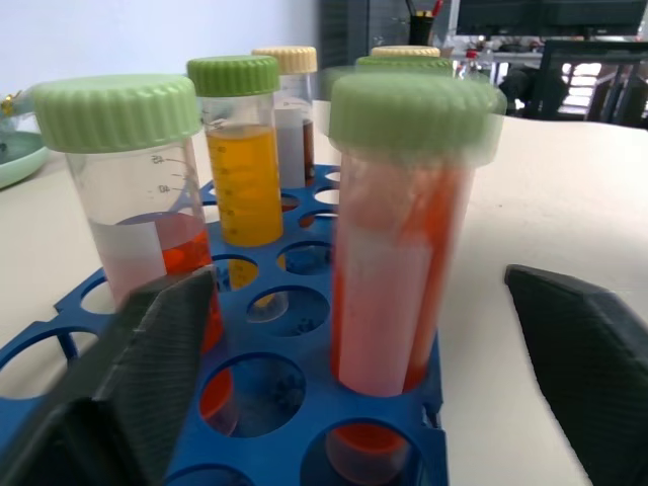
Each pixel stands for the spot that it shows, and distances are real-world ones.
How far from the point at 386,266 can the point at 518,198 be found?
29.6 centimetres

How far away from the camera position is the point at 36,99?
7.9 centimetres

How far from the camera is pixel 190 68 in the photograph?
0.145m

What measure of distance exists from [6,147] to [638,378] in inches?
20.42

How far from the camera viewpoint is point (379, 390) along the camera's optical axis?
10.1cm

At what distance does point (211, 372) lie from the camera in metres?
0.111

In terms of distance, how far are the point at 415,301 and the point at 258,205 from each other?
9.7 cm

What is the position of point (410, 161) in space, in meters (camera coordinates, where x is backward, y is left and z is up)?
(-0.072, -0.016, 0.015)

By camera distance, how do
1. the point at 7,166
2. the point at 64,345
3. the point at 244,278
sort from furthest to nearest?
1. the point at 7,166
2. the point at 244,278
3. the point at 64,345

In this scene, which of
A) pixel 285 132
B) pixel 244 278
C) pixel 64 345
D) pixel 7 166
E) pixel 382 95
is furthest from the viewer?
pixel 7 166

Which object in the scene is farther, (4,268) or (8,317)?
(4,268)

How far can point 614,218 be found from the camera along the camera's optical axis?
0.989 ft

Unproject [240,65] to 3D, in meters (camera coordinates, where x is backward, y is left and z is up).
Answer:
(-0.140, 0.030, 0.064)

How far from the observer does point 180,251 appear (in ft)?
0.339

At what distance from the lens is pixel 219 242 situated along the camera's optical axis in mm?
177

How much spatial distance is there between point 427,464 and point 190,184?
0.087 meters

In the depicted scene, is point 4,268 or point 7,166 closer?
point 4,268

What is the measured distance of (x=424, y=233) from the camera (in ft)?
0.263

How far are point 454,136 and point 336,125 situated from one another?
2.2cm

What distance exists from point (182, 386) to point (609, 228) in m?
0.318

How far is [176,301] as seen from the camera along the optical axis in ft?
0.258

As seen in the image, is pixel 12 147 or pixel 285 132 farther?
pixel 12 147

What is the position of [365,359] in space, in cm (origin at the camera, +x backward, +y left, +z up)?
(-9.8, -1.0, -2.9)
